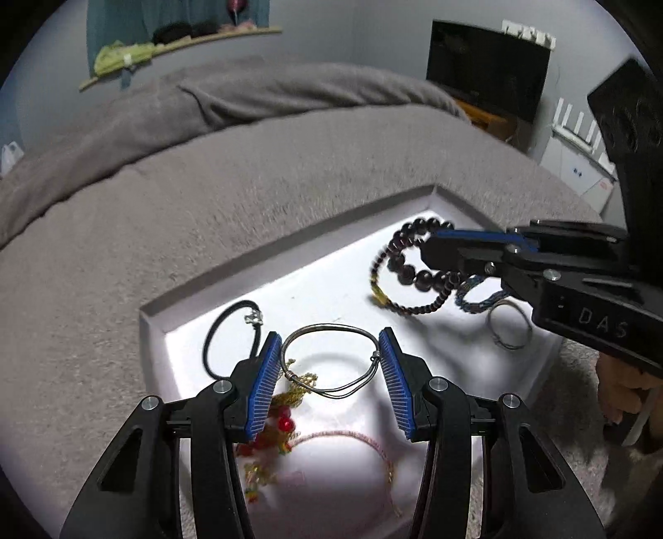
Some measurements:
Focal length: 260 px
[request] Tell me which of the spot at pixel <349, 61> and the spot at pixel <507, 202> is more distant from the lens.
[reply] The spot at pixel <349, 61>.
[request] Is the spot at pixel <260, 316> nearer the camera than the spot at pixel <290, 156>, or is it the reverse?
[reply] The spot at pixel <260, 316>.
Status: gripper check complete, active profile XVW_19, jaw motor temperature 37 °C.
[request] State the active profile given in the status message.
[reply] XVW_19
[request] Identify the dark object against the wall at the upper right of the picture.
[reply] It is a flat-screen television or monitor.
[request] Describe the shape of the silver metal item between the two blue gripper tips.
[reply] A round, open loop.
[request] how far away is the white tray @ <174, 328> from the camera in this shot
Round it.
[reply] Roughly 6in.
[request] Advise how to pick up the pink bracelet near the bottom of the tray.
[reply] Grip it gently, without pulling hard.
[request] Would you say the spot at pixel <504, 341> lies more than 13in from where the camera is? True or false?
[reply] False.
